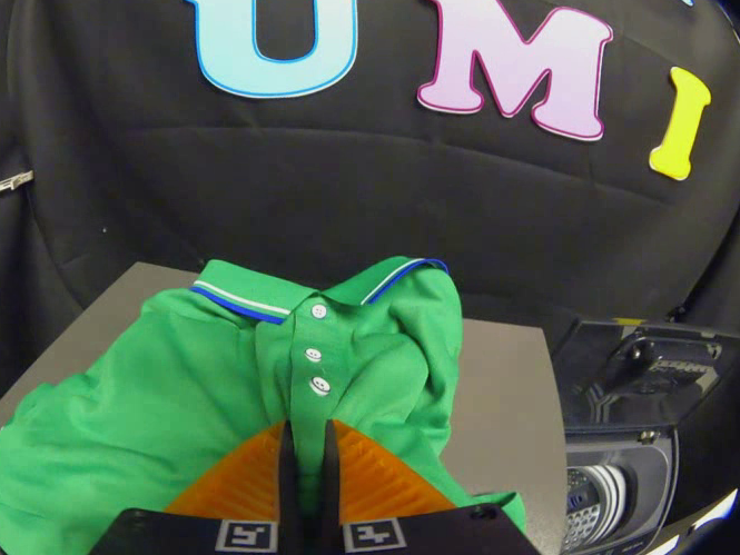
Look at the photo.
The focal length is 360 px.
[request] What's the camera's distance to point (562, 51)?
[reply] about 46.0 cm
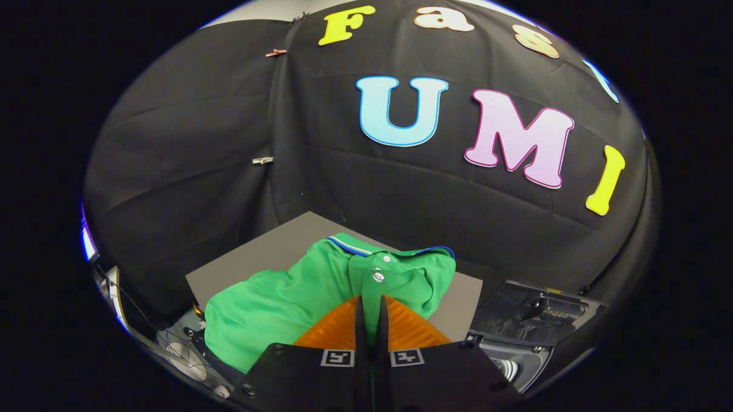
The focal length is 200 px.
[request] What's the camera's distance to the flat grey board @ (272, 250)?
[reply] about 31.9 cm
